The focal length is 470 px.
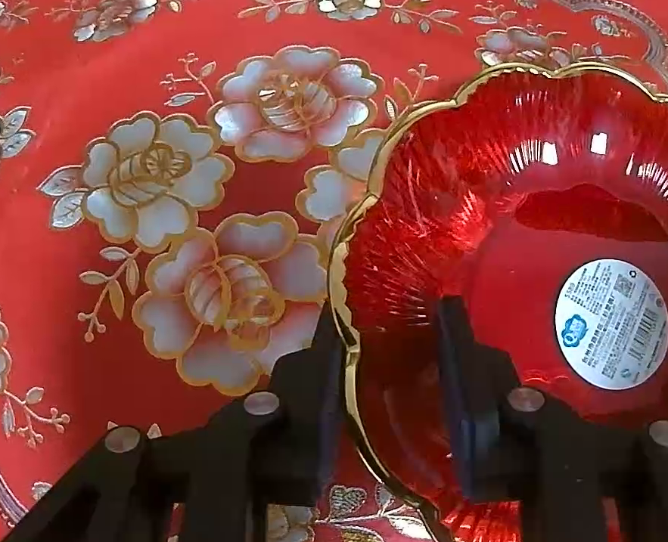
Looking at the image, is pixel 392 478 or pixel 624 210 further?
pixel 624 210

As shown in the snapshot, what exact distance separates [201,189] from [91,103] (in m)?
0.073

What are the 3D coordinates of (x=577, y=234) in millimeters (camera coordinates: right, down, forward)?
(78, -10, 136)

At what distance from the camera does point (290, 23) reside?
0.179m

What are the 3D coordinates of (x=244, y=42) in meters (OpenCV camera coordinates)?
(-0.039, -0.093, 0.175)

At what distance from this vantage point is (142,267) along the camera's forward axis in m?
0.144

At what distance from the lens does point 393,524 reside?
0.378ft

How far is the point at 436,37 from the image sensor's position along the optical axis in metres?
0.172

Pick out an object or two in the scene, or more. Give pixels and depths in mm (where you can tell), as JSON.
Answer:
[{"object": "red glass bowl", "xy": [566, 182]}, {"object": "red flowered tablecloth", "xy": [36, 76], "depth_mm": 178}]

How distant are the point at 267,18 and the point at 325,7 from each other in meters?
0.026

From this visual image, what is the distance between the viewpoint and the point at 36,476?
12.1 cm

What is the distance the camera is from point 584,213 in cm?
13.8

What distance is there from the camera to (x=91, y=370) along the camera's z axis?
13.3 cm

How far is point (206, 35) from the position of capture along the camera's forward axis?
0.178m

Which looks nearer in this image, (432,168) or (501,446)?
(501,446)

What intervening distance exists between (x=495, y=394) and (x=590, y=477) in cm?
2.7

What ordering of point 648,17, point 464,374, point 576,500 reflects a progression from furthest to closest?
point 648,17 > point 464,374 > point 576,500

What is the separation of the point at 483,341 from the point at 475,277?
0.064 feet
